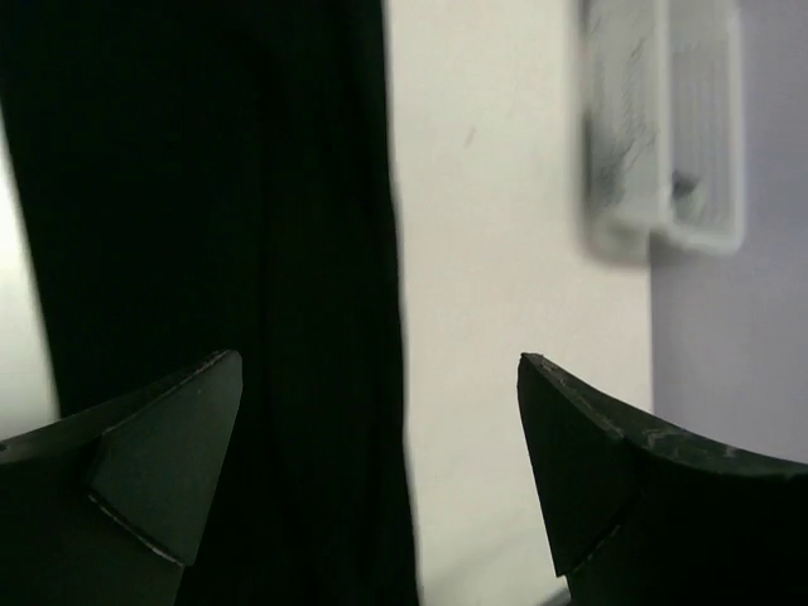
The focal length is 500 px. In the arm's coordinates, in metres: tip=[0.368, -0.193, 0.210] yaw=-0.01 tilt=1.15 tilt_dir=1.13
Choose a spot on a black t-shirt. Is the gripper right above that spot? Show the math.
Black t-shirt: pixel (202, 188)
Where the gripper would land: (174, 359)
Offset right in the picture ≈ 0.009 m
Offset up in the picture ≈ 0.101 m
Picture right, in the arm's axes = (cos(yaw), sin(yaw)) = (cos(-0.01), sin(-0.01)) = (1.000, -0.010)
Picture up, in the arm's axes = (-sin(yaw), cos(yaw)) = (0.010, 1.000)
Move = offset right * picture right + offset up * picture up = 0.009 * (1.000, -0.010) + 0.101 * (0.010, 1.000) = (0.010, 0.101) m
Goal = tip + move = (0.368, -0.193) + (0.010, 0.101) = (0.378, -0.092) m
Distance to move = sqrt(0.010^2 + 0.101^2) = 0.101 m
Lined up (within 0.02 m)? 0.101 >= 0.02, so no
